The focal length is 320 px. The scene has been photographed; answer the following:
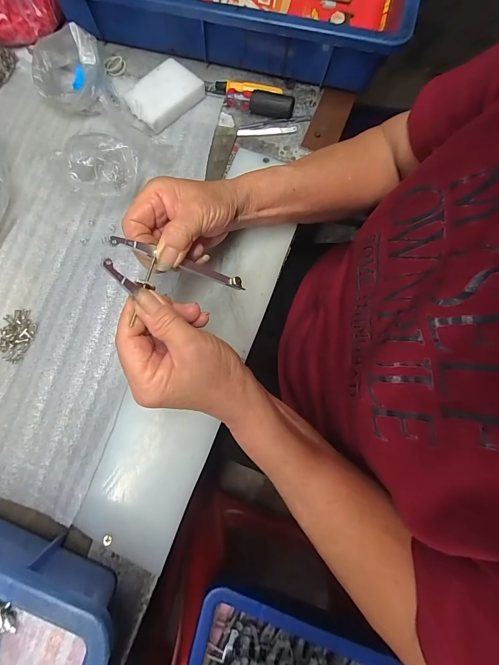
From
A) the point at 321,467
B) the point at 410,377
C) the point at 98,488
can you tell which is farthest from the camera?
the point at 98,488

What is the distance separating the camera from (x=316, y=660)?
15.76 inches

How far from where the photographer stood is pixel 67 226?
31.2 cm

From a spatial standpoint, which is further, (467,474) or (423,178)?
(423,178)

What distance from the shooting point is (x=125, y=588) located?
28.7 centimetres

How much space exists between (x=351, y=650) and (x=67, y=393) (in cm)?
37.4

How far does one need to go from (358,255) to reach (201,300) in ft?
0.478

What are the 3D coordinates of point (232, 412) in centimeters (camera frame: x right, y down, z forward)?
(-1.4, 4.8, 21.4)

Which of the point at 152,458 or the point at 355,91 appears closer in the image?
the point at 152,458

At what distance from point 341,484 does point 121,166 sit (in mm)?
352

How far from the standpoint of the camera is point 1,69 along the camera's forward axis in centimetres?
31.4

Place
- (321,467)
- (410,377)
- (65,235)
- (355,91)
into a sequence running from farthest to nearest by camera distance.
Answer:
(355,91), (65,235), (321,467), (410,377)

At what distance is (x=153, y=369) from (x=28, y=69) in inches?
17.81

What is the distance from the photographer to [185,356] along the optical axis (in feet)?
0.647

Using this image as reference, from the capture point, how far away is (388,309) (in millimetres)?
237

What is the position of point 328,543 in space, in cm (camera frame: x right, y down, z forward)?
(4.7, 13.4, 24.5)

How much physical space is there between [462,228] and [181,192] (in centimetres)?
18.1

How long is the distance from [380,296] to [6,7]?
552 mm

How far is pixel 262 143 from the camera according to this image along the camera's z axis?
348 mm

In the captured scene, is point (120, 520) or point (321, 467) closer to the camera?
point (321, 467)

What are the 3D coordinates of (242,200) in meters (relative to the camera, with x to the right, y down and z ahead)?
(-0.008, -0.114, 0.256)

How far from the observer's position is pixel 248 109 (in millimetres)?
348

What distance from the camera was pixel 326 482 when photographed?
236mm
